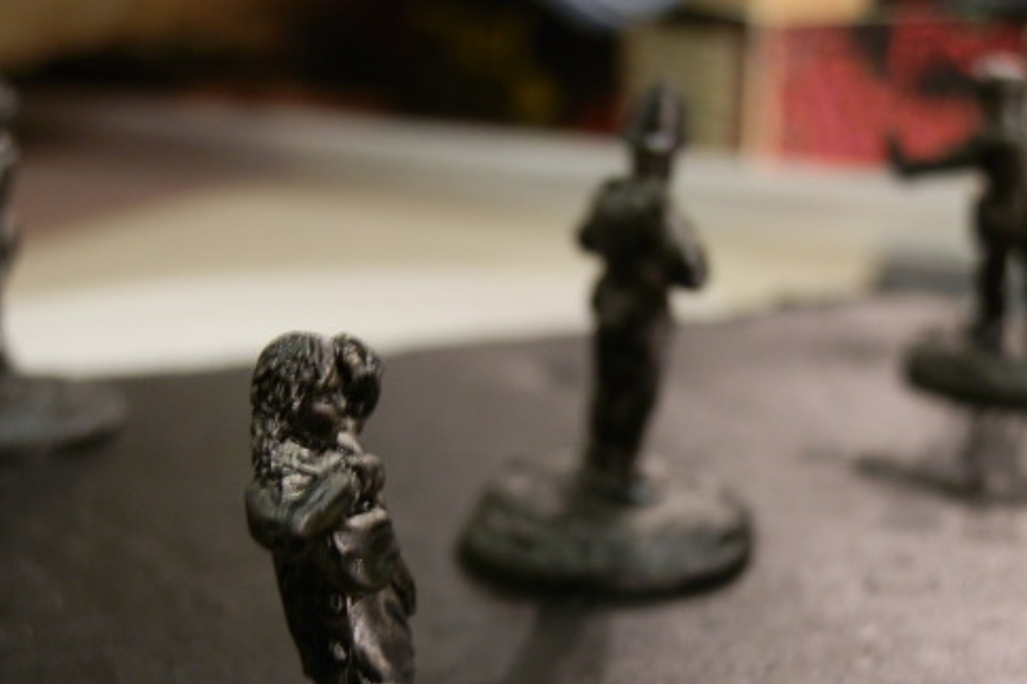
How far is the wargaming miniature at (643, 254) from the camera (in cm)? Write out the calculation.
Endpoints: (682, 96), (496, 575)
Real size ≈ 4.2 cm
Size in the image = √((682 − 496)² + (575 − 96)²) = 514 px
Focal length ≈ 2000 px
Distance = focal length × real size ÷ size in the image = 2000 × 4.2 ÷ 514 = 16.3 cm
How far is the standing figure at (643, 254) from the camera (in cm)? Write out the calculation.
Endpoints: (677, 93), (492, 572)
Real size ≈ 4.2 cm
Size in the image = √((677 − 492)² + (572 − 93)²) = 513 px
Distance = focal length × real size ÷ size in the image = 2000 × 4.2 ÷ 513 = 16.4 cm
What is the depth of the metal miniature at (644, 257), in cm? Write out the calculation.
Endpoints: (679, 94), (491, 573)
Real size ≈ 4.2 cm
Size in the image = √((679 − 491)² + (573 − 94)²) = 515 px
Distance = focal length × real size ÷ size in the image = 2000 × 4.2 ÷ 515 = 16.3 cm
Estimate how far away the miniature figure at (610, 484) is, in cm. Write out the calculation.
Endpoints: (678, 92), (489, 573)
Real size ≈ 4.3 cm
Size in the image = √((678 − 489)² + (573 − 92)²) = 517 px
Distance = focal length × real size ÷ size in the image = 2000 × 4.3 ÷ 517 = 16.6 cm
